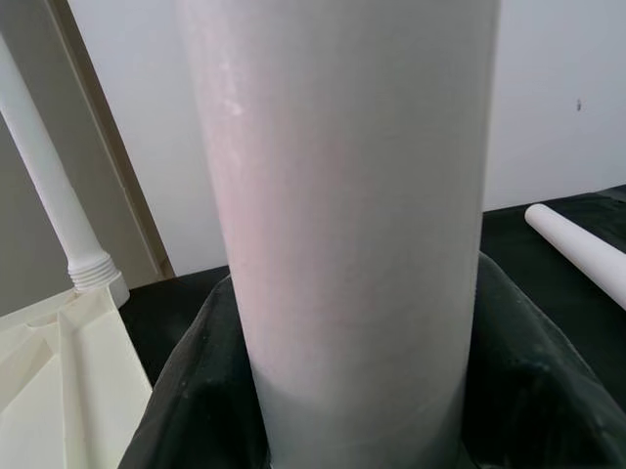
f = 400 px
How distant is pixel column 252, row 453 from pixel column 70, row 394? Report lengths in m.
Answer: It comes to 0.303 meters.
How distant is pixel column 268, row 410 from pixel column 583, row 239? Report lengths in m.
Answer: It comes to 0.422 meters.
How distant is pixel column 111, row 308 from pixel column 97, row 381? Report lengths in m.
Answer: It comes to 0.151 meters.
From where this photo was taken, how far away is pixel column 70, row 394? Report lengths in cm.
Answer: Its depth is about 29.4 centimeters.
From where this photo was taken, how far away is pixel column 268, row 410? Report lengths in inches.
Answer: Estimated at 2.4 inches.
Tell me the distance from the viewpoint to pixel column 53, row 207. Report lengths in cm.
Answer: Roughly 44.7 centimeters.
